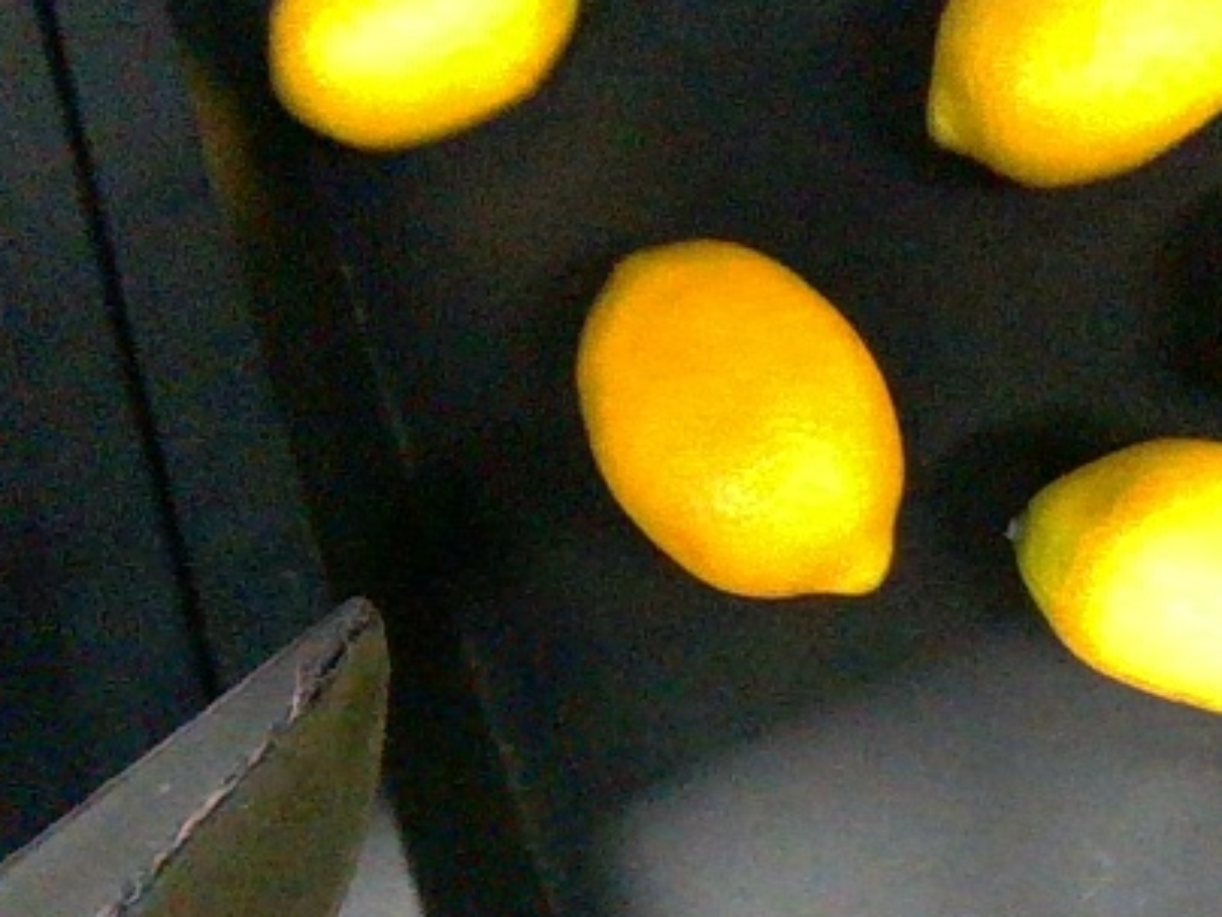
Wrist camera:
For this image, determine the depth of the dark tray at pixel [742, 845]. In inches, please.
Looks like 10 in.
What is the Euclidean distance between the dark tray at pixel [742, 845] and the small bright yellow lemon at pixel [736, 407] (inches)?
Roughly 4 in.
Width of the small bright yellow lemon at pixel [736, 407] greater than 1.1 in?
Yep
